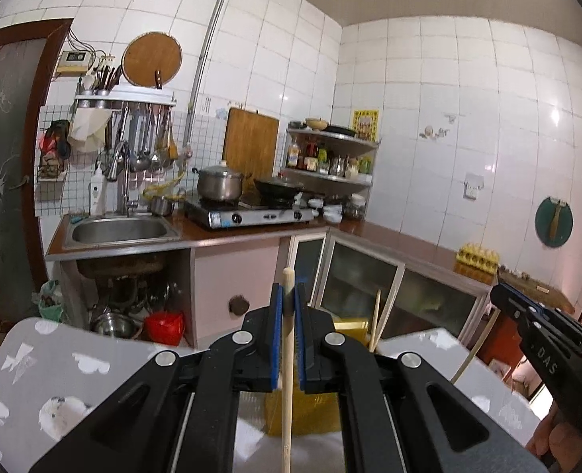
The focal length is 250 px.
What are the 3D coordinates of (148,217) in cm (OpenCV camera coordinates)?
(-73.0, -9.2, 111.0)

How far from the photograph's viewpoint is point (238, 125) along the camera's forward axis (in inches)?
59.51

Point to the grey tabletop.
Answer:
[88,370]

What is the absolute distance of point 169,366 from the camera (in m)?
0.06

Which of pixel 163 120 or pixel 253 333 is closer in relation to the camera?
pixel 253 333

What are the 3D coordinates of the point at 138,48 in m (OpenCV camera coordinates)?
(-0.847, -1.045, 0.863)

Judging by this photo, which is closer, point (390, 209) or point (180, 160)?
point (180, 160)

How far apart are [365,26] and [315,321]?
2721 millimetres

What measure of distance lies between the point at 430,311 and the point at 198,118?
5.847ft

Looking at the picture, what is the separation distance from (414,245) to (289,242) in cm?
81.3

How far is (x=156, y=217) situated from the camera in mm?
1143

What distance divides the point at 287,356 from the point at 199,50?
66.76 inches

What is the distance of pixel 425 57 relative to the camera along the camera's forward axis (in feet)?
4.56

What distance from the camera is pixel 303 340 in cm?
8.0

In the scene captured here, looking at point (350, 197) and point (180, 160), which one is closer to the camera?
point (180, 160)

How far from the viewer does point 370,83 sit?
1.80 m

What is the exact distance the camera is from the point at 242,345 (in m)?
0.07

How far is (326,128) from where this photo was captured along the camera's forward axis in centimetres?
174.2
